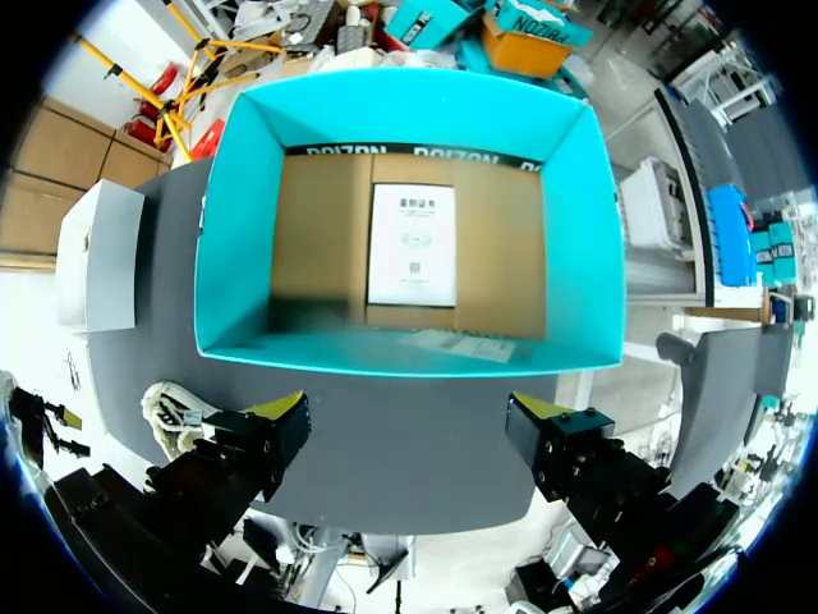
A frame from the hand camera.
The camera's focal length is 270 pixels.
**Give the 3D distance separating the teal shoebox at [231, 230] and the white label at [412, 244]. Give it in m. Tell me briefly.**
Somewhere around 0.223 meters.

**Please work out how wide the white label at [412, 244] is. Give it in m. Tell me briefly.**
Looks like 0.112 meters.

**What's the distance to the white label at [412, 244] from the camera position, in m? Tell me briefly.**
Maybe 0.347 meters.

